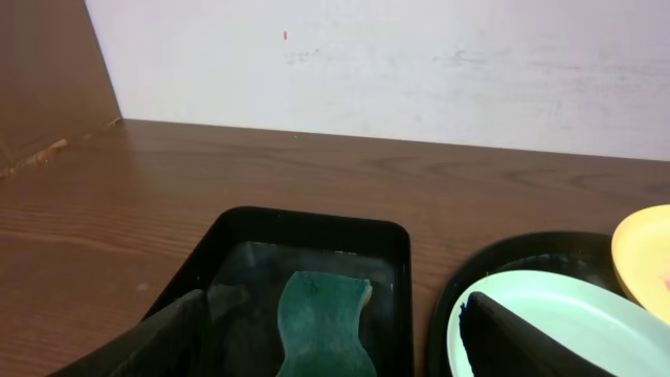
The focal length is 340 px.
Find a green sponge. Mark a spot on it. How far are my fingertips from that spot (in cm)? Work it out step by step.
Where the fingertips would meet: at (334, 310), depth ≈ 9.5 cm
Green sponge: at (325, 297), depth ≈ 26.7 cm
Ahead = object depth - fingertip depth = 26.7 - 9.5 = 17.2 cm
Right of the fingertips ≈ -0.9 cm
Down from the fingertips ≈ 5.1 cm
Distance = sqrt(ahead^2 + right^2 + down^2) = sqrt(17.2^2 + (-0.9)^2 + 5.1^2) = 18.0 cm
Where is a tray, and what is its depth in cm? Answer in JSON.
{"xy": [262, 244], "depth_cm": 36.4}
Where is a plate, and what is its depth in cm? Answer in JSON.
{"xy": [603, 328], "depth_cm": 27.5}
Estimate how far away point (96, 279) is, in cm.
32.3
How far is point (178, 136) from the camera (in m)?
0.619
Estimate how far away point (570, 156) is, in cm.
56.2
